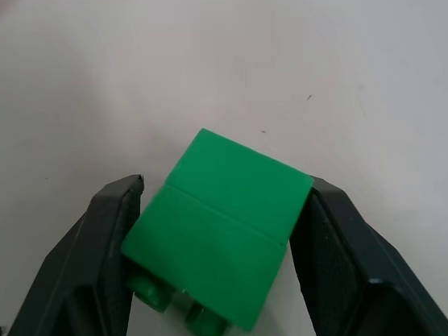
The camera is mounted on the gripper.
Estimate depth: the green block near (211, 234).
A: 15.6cm
B: 7.3cm
Answer: B
I'd like to know the width of the green block near (211, 234).
A: 3.3cm
B: 5.3cm
Answer: A
